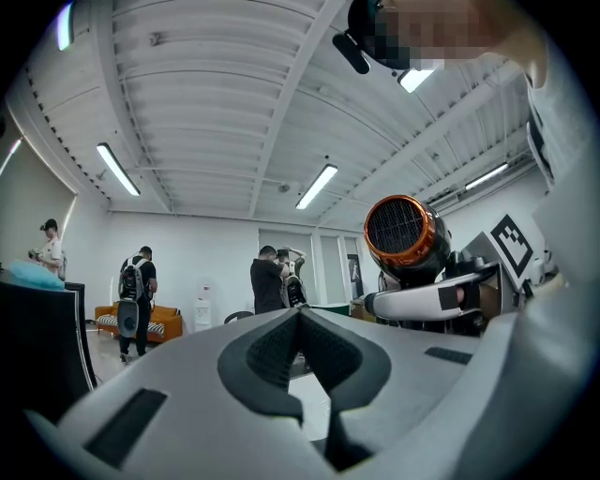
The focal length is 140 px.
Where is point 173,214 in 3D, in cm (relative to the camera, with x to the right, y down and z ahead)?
(-297.2, -59.8, 272.1)

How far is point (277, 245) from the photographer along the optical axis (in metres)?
3.716

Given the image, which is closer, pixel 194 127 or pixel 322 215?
pixel 194 127

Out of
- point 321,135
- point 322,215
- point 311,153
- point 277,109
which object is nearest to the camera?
point 277,109

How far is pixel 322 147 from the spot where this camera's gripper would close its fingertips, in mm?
2231

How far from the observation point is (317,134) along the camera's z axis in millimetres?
1617

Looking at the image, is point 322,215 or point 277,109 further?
point 322,215

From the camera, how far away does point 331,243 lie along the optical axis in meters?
4.439

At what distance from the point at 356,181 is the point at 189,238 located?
380.2 centimetres

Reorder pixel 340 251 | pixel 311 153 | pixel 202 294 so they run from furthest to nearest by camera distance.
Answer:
pixel 340 251 > pixel 202 294 > pixel 311 153

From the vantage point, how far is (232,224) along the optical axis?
3.280 metres

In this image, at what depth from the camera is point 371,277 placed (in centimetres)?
444.6

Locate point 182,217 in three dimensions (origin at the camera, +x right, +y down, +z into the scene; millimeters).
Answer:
(-2757, -505, 2802)

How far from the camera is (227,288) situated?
2811mm

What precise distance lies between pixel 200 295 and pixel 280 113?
3.155 metres

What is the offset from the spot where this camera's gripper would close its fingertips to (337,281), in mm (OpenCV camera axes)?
(1184, 1233, 3980)

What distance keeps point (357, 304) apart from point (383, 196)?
2785 millimetres

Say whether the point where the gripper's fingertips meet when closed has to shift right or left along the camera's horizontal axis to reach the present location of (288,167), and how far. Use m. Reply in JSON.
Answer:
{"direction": "left", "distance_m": 0.173}

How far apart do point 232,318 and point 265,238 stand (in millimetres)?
2043

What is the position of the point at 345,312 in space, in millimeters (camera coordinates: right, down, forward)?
(1140, 1785, 3118)

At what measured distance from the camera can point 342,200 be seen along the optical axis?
3133mm

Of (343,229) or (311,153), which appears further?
(343,229)

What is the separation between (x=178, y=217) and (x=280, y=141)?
293.9cm

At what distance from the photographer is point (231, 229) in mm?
3236

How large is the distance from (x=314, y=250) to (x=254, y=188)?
95.26 inches

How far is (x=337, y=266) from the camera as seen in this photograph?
4.237 metres

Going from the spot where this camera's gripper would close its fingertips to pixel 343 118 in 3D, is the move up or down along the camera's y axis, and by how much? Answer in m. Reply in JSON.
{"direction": "up", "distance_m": 1.539}
